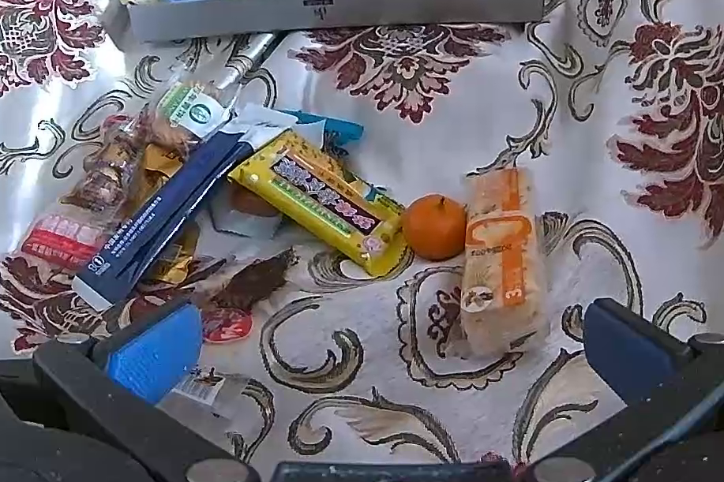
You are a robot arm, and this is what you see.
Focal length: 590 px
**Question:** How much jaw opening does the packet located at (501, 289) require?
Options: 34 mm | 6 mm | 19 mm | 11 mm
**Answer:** 34 mm

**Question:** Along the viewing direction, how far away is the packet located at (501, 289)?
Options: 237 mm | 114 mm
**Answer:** 237 mm

